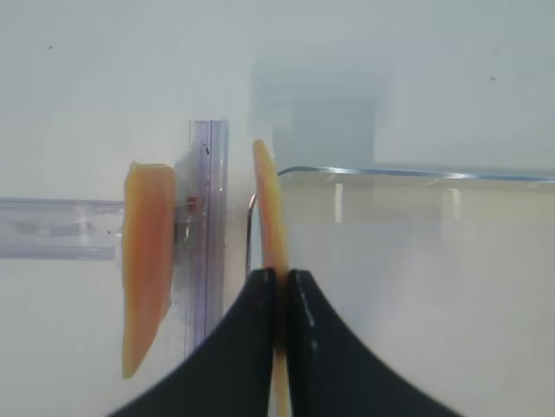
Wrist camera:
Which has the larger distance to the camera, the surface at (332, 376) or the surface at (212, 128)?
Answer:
Of the surface at (332, 376) and the surface at (212, 128), the more remote from the camera is the surface at (212, 128).
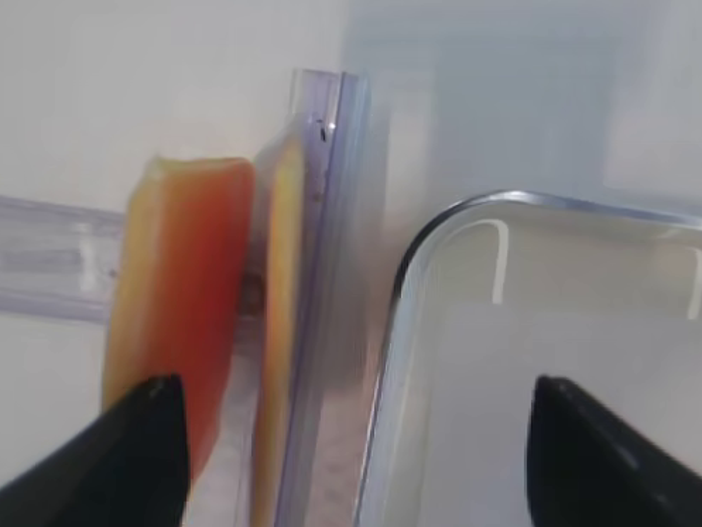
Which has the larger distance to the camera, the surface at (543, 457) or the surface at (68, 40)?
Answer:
Of the surface at (543, 457) and the surface at (68, 40), the more remote from the camera is the surface at (68, 40).
